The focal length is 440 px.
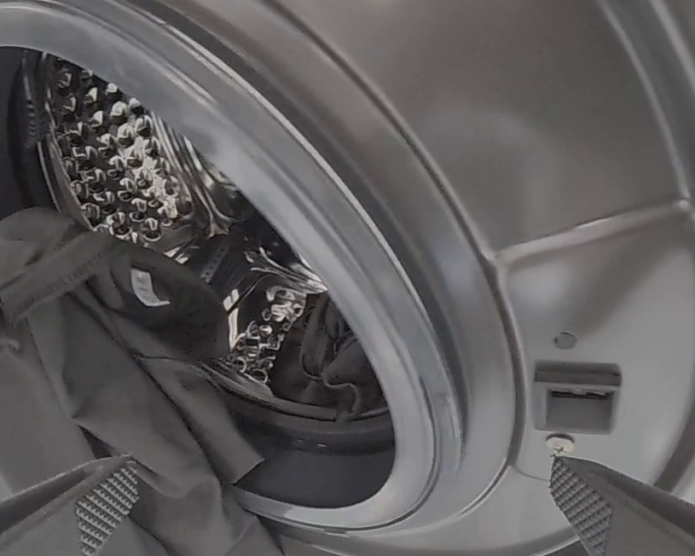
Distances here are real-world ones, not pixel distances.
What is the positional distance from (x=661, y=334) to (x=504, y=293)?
3.5 centimetres

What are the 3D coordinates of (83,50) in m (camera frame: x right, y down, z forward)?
(-0.069, -0.059, 0.096)

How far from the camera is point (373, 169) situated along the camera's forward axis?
90mm

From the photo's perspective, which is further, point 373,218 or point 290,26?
point 373,218

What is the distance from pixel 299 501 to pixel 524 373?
0.20 metres

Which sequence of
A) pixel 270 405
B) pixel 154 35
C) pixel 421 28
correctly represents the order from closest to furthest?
pixel 421 28 → pixel 154 35 → pixel 270 405

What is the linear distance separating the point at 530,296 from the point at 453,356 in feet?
0.10

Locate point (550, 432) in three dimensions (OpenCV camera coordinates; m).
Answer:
(0.058, 0.045, 0.119)

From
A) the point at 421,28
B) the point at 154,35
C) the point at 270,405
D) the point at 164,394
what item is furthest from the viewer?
the point at 270,405

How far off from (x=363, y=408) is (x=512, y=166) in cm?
24.0

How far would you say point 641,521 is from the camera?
0.07 m

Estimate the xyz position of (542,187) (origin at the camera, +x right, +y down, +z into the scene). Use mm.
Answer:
(35, -16, 75)

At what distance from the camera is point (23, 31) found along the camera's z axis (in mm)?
99

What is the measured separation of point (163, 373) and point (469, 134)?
219mm

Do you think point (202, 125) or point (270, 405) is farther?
point (270, 405)

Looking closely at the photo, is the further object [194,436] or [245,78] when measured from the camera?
[194,436]

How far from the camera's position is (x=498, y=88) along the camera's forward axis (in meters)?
0.07

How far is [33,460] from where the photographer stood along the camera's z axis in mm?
202

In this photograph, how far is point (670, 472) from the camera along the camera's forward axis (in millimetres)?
102

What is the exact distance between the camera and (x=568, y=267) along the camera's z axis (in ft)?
0.28

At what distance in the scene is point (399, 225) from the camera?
0.10 meters

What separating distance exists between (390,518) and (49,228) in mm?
216

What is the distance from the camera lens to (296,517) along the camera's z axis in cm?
26.6
